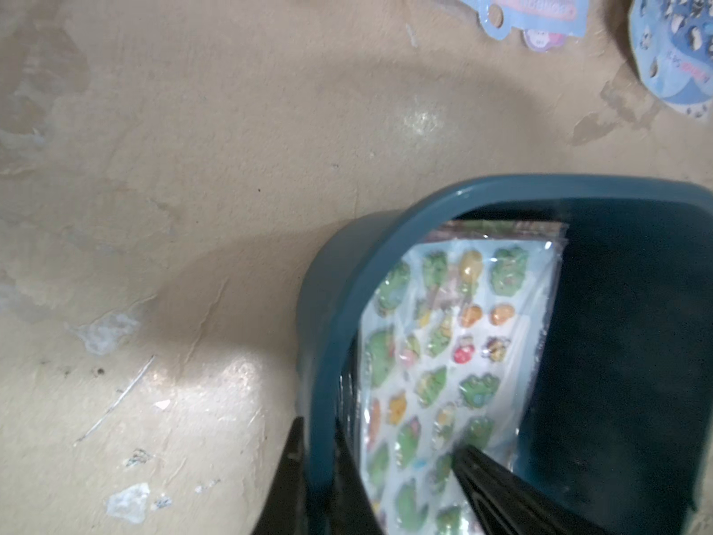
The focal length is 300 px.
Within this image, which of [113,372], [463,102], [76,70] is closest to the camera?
[76,70]

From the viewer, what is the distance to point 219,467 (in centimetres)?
12.5

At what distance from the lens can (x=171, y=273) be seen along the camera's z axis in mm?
103

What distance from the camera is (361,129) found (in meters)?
0.12

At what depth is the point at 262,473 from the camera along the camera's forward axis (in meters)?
0.13

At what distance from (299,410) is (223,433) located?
3.3cm

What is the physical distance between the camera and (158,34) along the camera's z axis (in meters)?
0.09

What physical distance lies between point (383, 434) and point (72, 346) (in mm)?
119

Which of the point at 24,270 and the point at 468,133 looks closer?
the point at 24,270

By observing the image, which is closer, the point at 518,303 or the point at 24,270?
the point at 24,270

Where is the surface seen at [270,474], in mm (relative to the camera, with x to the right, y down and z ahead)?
(-41, 89, 136)

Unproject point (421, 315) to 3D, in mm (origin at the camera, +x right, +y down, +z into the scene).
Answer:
(24, 17, 120)

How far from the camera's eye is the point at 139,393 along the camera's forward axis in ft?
0.35

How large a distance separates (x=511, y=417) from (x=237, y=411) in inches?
5.24

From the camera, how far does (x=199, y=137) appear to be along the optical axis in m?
0.10

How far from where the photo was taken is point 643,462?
15.6 cm

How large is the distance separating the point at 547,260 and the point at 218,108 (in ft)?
0.48

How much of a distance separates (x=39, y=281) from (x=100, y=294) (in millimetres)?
18

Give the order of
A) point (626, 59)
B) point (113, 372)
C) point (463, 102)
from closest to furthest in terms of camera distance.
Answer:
point (113, 372), point (463, 102), point (626, 59)

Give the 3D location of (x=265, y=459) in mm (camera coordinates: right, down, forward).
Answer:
(-42, 81, 133)

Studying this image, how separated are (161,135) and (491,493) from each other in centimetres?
18.7

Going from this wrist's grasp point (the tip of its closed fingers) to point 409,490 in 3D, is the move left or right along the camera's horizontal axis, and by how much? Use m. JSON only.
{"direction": "right", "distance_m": 0.035}

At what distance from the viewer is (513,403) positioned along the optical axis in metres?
0.16

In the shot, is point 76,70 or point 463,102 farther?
point 463,102

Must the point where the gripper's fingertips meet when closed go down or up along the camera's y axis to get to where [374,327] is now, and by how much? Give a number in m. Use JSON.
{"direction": "up", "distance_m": 0.028}

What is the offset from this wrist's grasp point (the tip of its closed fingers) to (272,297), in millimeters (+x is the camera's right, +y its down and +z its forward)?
(-22, -37, 25)

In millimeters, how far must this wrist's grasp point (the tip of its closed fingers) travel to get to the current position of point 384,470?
48
